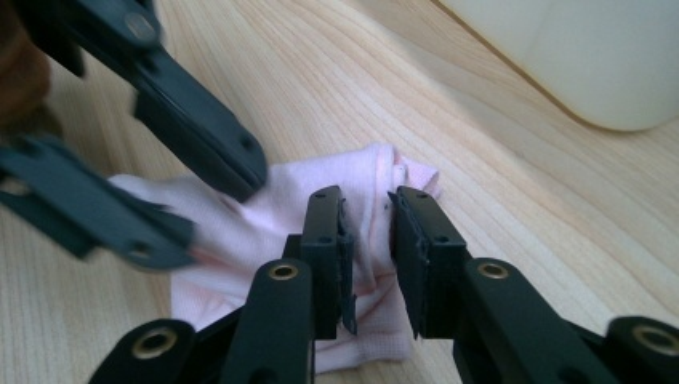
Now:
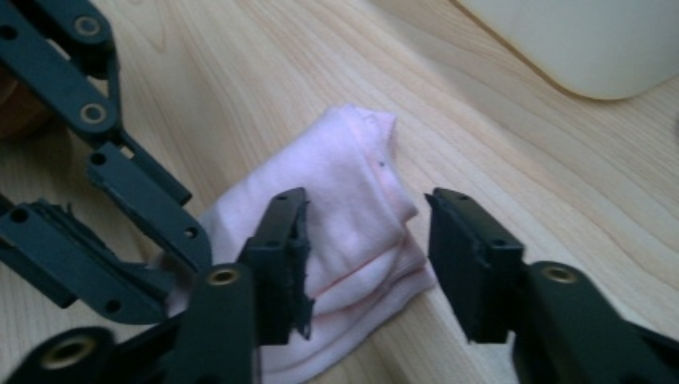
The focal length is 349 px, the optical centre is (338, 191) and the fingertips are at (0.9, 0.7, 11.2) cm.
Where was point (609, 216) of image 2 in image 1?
[630, 252]
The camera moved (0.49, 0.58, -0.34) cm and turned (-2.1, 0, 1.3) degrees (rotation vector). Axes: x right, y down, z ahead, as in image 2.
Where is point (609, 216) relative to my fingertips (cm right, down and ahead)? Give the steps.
Same point in image 1: (630, 252)
Lens distortion: small
Corrected for the turn = (630, 252) rotated by (2.1, 0, -1.3) degrees = (630, 232)
Parallax in x = 630 - 609 = 21 px
Pixels from centre = 630 - 338 = 292 px
Depth = (focal length * move right - pixels from centre * move ahead) / parallax = (349 * 0.49 - 292 * (-0.34)) / 21 = (171.01 - (-99.28)) / 21 = 270.29 / 21 = 12.9 cm
Right of the camera = (x - centre x) * depth / focal length = (609 - 338) * 12.9 / 349 = 10.0 cm
Down from the camera = (y - centre y) * depth / focal length = (216 - 191) * 12.9 / 349 = 0.9 cm
Offset = (right, down, depth) - fingertips = (10.0, 0.9, 12.9) - (0.9, 0.7, 11.2) = (9.1, 0.2, 1.7) cm
Between the fingers? no
